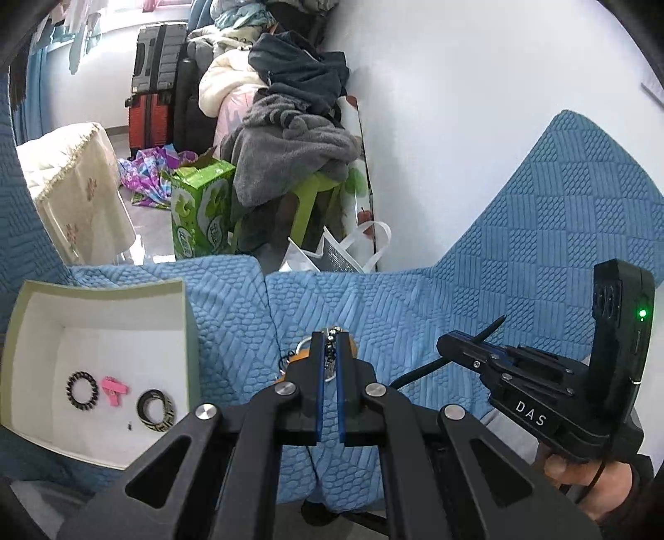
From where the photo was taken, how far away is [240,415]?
0.069 m

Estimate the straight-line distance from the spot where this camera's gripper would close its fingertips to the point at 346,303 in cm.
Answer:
27.8

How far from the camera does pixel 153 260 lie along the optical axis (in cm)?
78.8

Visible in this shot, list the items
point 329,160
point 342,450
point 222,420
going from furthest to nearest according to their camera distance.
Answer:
point 329,160 → point 342,450 → point 222,420

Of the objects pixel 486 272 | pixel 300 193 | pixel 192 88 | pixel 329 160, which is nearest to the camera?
pixel 486 272

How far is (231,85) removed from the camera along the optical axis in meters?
0.698

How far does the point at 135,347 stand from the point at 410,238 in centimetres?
67.9

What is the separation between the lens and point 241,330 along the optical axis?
310mm

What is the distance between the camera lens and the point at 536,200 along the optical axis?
0.321 m

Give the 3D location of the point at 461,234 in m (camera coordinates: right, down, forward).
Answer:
(0.315, -0.094, 0.547)

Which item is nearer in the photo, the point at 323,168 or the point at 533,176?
the point at 533,176

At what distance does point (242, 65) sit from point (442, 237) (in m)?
0.945

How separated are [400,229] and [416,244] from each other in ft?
0.247

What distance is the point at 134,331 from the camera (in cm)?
25.1

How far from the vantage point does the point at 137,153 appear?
949mm

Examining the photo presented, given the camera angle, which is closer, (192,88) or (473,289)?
(473,289)

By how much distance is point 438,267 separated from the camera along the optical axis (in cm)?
51.3

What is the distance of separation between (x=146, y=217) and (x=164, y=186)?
17.2 centimetres

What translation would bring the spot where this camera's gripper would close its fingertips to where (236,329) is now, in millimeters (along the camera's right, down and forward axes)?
(-119, 36, 179)

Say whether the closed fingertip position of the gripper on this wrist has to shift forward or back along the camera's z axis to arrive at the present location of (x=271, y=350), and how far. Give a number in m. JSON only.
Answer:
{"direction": "forward", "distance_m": 0.178}

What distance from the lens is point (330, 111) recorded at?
2.302 feet

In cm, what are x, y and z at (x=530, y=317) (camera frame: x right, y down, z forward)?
(34.9, 7.6, 33.6)

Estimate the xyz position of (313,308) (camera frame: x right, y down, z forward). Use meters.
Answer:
(-0.023, 0.052, 0.376)

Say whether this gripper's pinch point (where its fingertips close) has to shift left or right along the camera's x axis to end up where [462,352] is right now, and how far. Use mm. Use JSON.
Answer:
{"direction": "right", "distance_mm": 92}

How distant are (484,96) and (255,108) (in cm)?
60.2

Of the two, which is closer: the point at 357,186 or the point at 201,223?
the point at 201,223

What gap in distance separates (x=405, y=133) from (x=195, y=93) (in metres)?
1.011
